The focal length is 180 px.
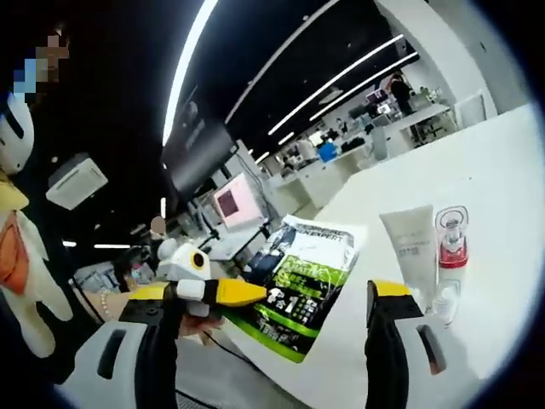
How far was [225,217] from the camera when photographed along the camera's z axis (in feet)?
3.29

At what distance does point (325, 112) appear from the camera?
16.146 ft

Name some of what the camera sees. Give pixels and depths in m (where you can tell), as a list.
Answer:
- red band (450, 250)
- white bench (502, 197)
- white tube (411, 247): 0.140 m

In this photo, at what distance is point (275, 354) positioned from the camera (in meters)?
0.26

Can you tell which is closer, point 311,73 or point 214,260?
point 214,260

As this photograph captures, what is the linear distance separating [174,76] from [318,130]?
4.57m

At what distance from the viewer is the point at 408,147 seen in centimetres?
175.4

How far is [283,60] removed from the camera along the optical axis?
2603 mm

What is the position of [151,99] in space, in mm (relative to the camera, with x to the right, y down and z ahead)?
(-1610, -1457, 1749)

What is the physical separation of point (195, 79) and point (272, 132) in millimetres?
3509

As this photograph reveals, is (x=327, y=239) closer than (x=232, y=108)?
Yes

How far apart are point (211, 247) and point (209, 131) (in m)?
0.61

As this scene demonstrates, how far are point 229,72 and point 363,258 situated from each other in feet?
10.05

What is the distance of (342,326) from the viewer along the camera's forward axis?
0.817 feet

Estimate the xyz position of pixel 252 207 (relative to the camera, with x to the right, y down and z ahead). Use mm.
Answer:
(-76, 6, 810)

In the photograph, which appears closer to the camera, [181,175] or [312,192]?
[181,175]

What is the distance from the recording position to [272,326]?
133 mm

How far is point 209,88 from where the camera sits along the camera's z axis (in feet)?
7.88
